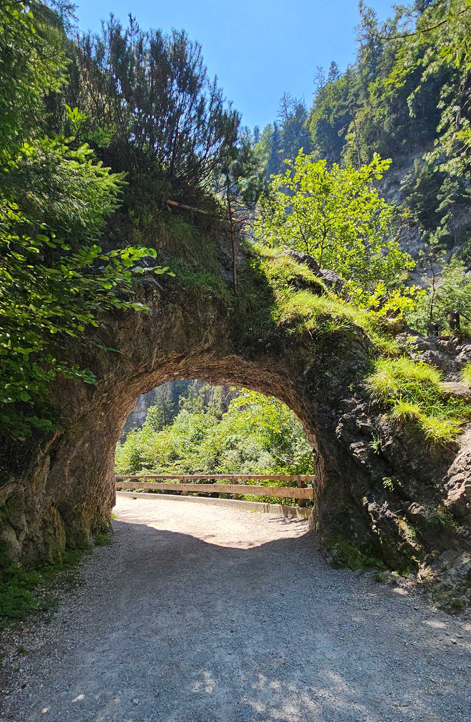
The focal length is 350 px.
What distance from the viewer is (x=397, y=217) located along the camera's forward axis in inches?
1205

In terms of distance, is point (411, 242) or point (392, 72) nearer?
point (392, 72)

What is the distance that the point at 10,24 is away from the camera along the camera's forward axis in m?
2.90

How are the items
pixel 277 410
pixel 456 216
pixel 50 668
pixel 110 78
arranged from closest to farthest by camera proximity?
pixel 50 668
pixel 110 78
pixel 277 410
pixel 456 216

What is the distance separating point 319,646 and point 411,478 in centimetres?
273

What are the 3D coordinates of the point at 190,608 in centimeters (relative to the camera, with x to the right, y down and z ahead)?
(-64, 350, 495)

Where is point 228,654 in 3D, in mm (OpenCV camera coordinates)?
(-82, 3246, 3881)

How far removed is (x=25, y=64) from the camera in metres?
3.00

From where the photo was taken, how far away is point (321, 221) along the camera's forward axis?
13.4 meters

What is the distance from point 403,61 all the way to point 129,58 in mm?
5505

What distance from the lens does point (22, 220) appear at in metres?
3.90

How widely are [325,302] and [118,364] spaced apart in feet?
15.4

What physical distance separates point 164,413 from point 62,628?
37005mm

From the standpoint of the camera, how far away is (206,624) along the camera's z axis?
14.8 ft

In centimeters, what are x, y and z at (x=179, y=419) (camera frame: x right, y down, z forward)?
(-397, 409, 2416)

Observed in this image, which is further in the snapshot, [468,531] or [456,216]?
[456,216]

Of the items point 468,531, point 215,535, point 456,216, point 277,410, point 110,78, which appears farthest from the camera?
point 456,216

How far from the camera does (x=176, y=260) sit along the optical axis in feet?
25.8

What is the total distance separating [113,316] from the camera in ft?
21.7

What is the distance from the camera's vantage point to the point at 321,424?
23.0ft

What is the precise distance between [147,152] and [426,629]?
9479 millimetres

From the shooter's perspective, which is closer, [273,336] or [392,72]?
[392,72]

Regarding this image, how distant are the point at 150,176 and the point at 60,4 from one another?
184 inches
